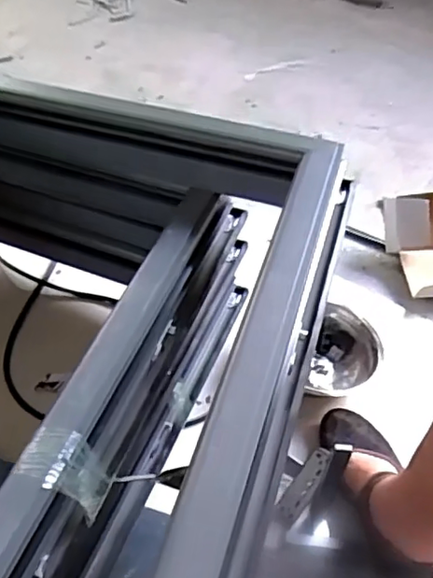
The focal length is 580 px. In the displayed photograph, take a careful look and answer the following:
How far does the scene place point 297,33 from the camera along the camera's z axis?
5.712 ft

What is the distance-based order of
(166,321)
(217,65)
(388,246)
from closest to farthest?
(166,321) < (388,246) < (217,65)

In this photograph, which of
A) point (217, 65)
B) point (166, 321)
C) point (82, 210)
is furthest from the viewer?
point (217, 65)

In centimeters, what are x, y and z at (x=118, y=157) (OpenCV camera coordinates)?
(-12.0, -15.5, 71.7)

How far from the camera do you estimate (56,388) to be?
83.7 cm

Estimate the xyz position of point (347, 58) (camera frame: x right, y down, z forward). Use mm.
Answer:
(325, -577, 1622)

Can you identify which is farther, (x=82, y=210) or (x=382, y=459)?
(x=82, y=210)

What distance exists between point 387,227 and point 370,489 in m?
0.587

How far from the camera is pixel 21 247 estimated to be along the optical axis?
0.950m

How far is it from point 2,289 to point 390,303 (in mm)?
653

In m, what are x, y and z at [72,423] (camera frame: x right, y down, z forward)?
(-0.126, 0.118, 0.486)

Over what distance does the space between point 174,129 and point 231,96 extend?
2.744 ft

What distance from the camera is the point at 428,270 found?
3.401 feet

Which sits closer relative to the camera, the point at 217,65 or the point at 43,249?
the point at 43,249

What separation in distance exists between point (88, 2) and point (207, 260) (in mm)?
1404

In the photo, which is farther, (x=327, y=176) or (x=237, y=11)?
(x=237, y=11)

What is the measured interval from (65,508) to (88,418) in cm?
8.0

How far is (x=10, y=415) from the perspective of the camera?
787 millimetres

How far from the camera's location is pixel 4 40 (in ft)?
5.377

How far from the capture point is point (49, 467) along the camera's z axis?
0.446 m

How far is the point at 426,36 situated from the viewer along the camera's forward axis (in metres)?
1.757

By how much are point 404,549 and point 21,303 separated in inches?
25.91

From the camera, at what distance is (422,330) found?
101.7 cm
